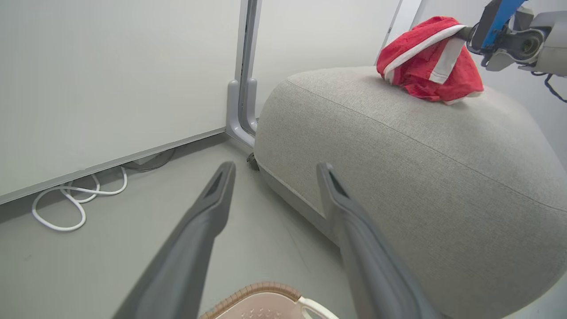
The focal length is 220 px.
camera-to-seat at (398, 169) distance: 12.6 inches
the grey upright post at (243, 89) rearward offset from the spot at pixel (102, 223): 10.6 inches
deeper object, the spot at pixel (298, 182) vs the spot at pixel (145, 157): the spot at pixel (145, 157)
camera proximity the spot at pixel (339, 50) vs the spot at pixel (518, 117): the spot at pixel (518, 117)
range the spot at pixel (102, 223) to the spot at pixel (190, 154): 12.1 inches
